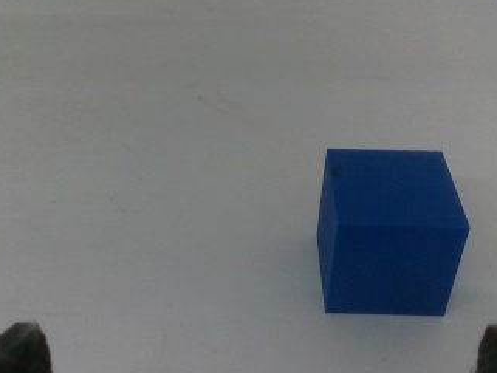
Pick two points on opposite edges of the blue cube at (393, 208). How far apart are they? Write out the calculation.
True size ~ 7.1 cm
Edges: (390, 314), (395, 150)
Size in the image = sqrt((395 - 390)**2 + (314 - 150)**2) = 164 px
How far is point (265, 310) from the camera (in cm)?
30.7
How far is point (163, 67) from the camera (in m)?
0.470
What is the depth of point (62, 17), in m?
0.524
